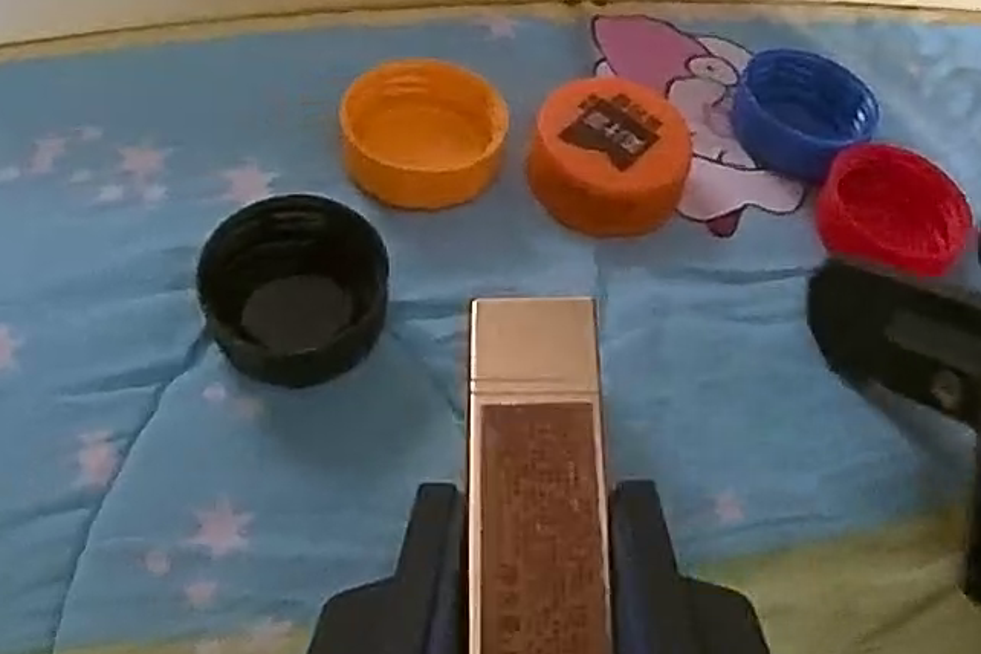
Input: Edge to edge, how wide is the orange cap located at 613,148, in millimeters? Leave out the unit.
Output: 28
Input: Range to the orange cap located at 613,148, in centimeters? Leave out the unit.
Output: 16.7
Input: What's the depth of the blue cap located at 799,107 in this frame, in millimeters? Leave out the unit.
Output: 191
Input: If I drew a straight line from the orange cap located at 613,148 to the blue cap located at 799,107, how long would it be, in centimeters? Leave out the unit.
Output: 5.0
